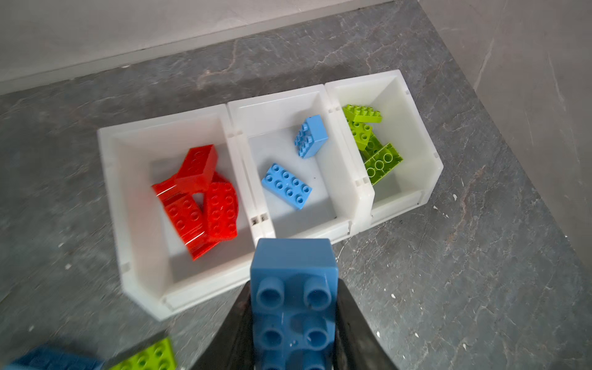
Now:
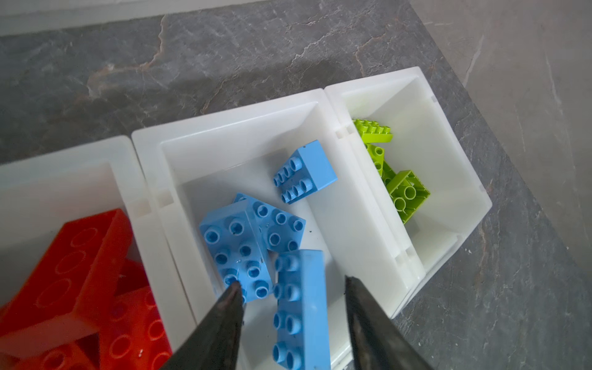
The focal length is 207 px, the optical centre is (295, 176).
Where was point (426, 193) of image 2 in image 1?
[400, 159]
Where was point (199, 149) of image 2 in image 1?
[254, 114]
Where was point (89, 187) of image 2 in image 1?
[207, 127]
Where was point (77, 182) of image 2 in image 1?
[205, 123]
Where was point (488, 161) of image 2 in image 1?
[485, 149]
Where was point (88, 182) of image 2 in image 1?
[208, 123]
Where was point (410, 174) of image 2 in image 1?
[388, 145]
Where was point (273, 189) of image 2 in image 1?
[293, 148]
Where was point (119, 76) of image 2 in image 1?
[212, 77]
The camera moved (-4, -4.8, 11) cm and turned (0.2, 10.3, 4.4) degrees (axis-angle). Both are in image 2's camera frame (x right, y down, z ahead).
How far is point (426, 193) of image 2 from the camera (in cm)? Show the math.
In image 1: (400, 159)
Lens distortion: small
Without the rotation = (400, 159) rotated by (-0.2, -10.3, -4.4) degrees = (355, 155)
Shift in x = 355 − 426 = -71 px
Pixels from centre = 355 − 295 = 60 px
Depth = (focal length × move right − pixels from centre × move ahead) / shift = (207 × (-4) − 60 × 11) / (-71) = (-828 − 660) / (-71) = -1488 / (-71) = 21.0 cm
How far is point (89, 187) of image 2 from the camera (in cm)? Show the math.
In image 1: (207, 127)
Lens distortion: small
Without the rotation = (207, 127) rotated by (-0.2, -10.3, -4.4) degrees = (155, 132)
Shift in x = 155 − 89 = 66 px
Pixels from centre = 155 − 295 = -140 px
Depth = (focal length × move right − pixels from centre × move ahead) / shift = (207 × (-4) − (-140) × 11) / 66 = (-828 − (-1540)) / 66 = 712 / 66 = 10.8 cm
